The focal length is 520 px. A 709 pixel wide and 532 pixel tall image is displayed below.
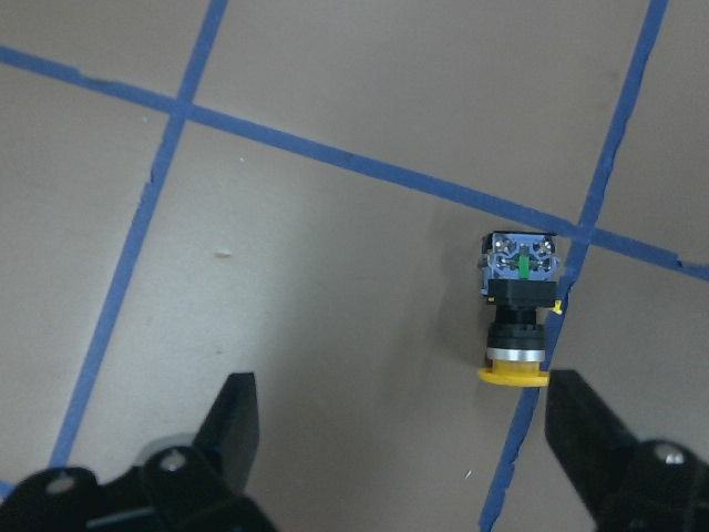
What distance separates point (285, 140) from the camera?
0.292 metres

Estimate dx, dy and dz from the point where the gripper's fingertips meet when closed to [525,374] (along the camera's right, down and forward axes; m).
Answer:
(0.070, 0.016, 0.100)

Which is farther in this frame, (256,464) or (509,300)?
(256,464)

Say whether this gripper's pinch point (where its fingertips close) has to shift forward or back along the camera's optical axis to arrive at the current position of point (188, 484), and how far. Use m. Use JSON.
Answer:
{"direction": "back", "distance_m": 0.064}

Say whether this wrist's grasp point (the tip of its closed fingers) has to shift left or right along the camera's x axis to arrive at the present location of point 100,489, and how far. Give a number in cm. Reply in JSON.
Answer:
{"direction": "left", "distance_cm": 6.4}

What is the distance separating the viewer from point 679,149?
0.289 m

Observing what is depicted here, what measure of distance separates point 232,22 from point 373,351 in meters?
0.203

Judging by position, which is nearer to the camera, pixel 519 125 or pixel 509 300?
pixel 509 300

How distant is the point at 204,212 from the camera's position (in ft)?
0.959

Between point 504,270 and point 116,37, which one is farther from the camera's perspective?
point 116,37

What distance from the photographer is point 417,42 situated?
0.957 ft

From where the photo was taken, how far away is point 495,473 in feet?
0.941

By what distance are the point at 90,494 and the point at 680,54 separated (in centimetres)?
34.0

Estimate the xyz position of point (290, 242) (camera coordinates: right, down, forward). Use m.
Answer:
(-0.041, -0.012, 0.291)

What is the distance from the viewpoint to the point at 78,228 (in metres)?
0.293

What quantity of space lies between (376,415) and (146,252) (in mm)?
158

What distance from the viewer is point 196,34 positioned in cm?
29.4

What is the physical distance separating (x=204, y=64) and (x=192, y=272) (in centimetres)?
11.8

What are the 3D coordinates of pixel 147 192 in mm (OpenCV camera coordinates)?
(-122, -41, 293)

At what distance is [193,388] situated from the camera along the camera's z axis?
0.952 ft

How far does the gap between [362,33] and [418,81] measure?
0.041 meters

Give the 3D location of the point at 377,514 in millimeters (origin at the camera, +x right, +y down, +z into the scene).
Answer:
(8, 139, 287)

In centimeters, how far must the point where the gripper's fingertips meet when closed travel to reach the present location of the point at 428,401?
13.7

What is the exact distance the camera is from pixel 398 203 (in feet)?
0.954

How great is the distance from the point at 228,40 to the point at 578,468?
276mm
